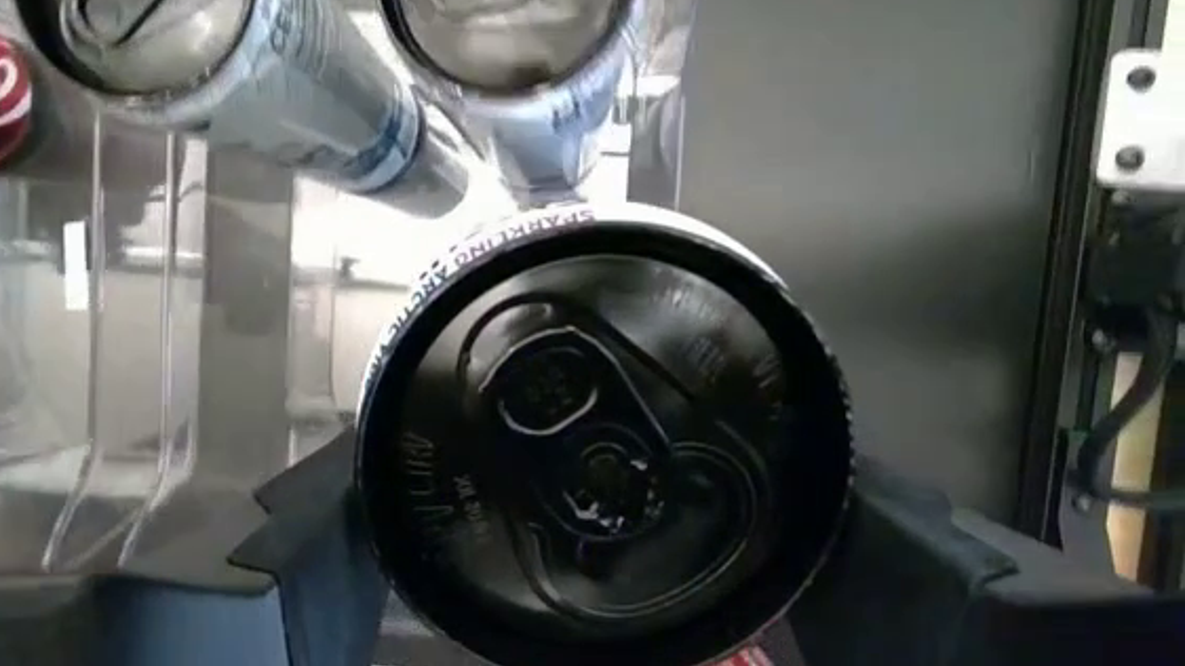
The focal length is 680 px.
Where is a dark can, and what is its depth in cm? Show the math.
Location: (608, 445)
Edges: (359, 445), (850, 445)
Size in pixels = 850 - 359 = 491 px
True size ≈ 5.5 cm
Depth = focal length × true size / size in pixels = 680 × 5.5 / 491 = 7.6 cm
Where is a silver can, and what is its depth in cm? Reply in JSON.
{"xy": [186, 20], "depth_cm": 14.3}
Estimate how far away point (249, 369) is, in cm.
31.4
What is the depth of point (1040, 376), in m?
0.279
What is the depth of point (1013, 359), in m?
0.286
